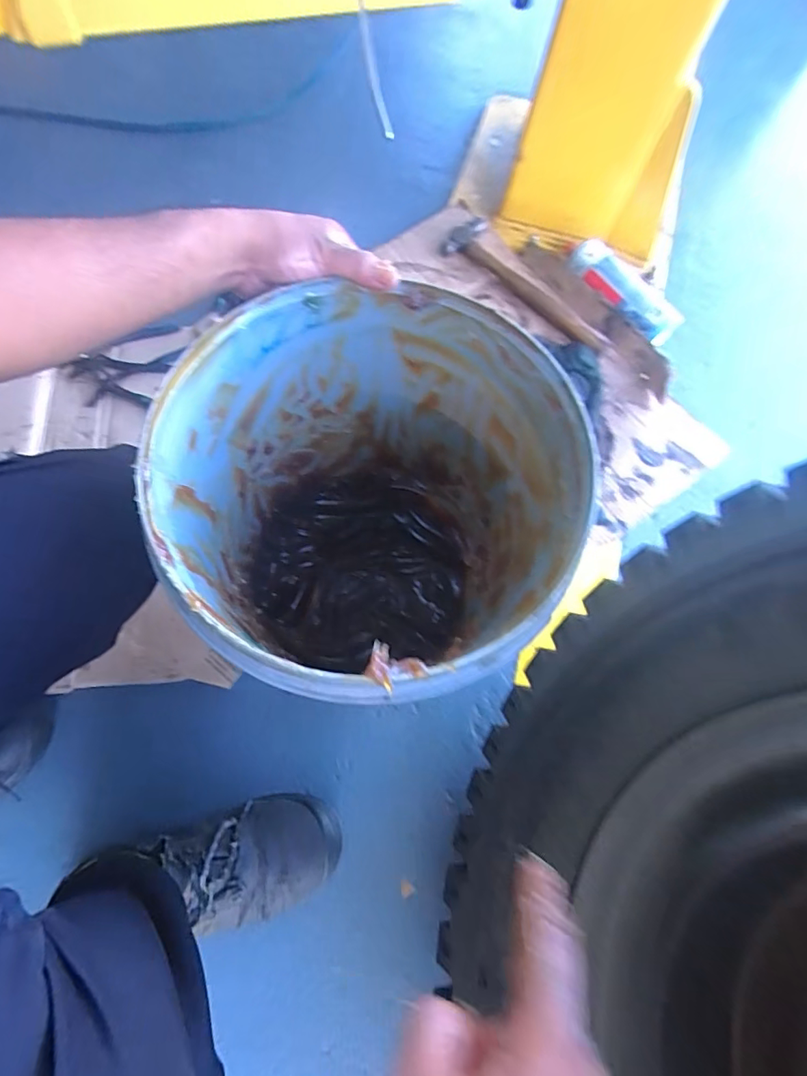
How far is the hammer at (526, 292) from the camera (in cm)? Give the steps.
Edges: (447, 235), (610, 347)
Physical size across the line of sight ≈ 33.7 cm
Size in the image = √((610 − 447)² + (347 − 235)²) = 198 px
Focal length ≈ 500 px
Distance = focal length × physical size ÷ size in the image = 500 × 33.7 ÷ 198 = 85.1 cm
